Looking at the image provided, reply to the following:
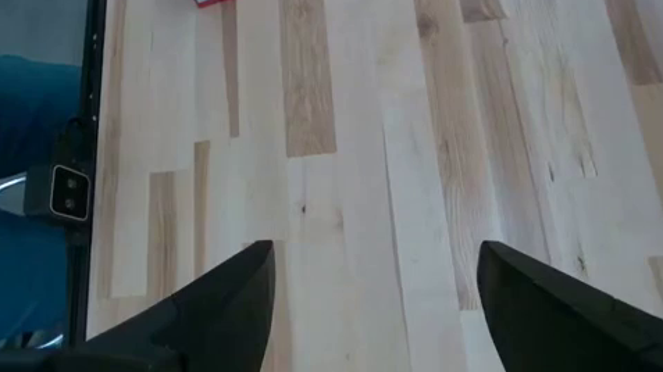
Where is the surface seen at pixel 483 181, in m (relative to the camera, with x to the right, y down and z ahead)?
(0.131, -0.004, 0.387)

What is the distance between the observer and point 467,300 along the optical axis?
1.193 feet

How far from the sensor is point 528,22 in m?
0.420

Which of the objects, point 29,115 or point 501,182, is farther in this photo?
point 29,115

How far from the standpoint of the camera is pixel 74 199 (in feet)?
1.291

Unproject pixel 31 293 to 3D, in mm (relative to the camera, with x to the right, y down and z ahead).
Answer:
(-261, 94, 390)

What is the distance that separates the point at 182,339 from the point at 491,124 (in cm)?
38.3

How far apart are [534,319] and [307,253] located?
1.033 feet

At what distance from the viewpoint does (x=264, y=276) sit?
9.5cm

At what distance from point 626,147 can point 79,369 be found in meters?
0.441

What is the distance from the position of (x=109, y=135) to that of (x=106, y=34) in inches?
4.59

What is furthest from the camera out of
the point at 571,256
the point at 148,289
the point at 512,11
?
the point at 512,11

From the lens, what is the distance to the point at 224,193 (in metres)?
0.411

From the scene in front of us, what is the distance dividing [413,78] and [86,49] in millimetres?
339

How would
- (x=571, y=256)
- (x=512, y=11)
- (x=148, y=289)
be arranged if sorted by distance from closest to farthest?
(x=571, y=256) → (x=148, y=289) → (x=512, y=11)

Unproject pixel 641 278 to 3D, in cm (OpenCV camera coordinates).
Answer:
(24.7, 7.4, 35.2)

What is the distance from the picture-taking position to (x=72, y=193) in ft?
1.288

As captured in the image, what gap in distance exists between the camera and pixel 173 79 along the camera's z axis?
44.8cm

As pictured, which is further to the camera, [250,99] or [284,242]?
[250,99]

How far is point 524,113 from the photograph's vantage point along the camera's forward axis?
39.8 centimetres

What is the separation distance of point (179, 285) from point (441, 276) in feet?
0.737

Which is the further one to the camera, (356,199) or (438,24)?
(438,24)

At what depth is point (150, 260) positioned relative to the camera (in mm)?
402
